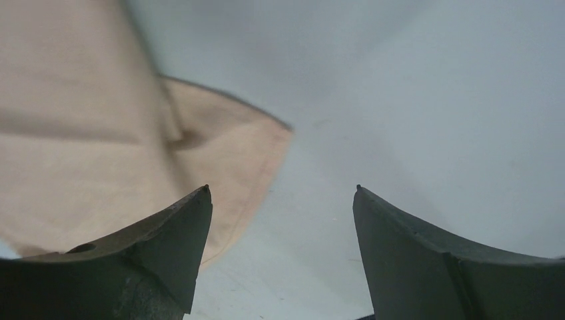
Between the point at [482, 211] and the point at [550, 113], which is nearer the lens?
the point at [550, 113]
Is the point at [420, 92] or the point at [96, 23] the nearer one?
the point at [420, 92]
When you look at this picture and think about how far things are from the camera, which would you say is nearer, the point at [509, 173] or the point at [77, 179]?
the point at [509, 173]
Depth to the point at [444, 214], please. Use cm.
22.9 centimeters
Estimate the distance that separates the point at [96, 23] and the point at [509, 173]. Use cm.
31.9 centimeters
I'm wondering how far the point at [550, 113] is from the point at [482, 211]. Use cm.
8.2 centimeters
